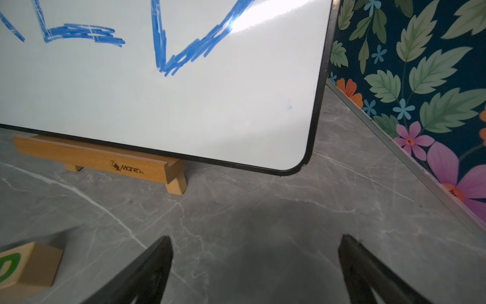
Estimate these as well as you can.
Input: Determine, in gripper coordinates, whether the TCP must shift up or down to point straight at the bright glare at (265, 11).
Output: up
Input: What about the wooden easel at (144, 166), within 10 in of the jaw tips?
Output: yes
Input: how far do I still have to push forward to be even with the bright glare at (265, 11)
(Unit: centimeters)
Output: 8.1
